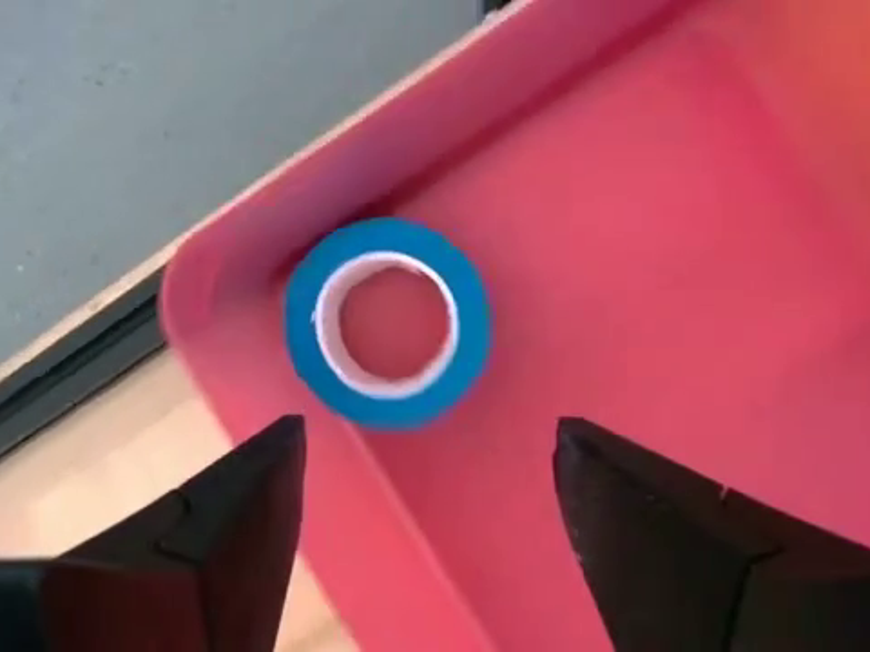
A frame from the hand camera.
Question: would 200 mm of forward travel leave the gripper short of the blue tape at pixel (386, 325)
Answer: Nope

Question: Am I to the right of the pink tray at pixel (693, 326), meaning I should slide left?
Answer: Nope

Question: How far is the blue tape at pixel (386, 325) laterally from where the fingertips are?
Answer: 5 mm left

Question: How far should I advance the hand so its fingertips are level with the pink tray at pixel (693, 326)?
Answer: About 66 mm

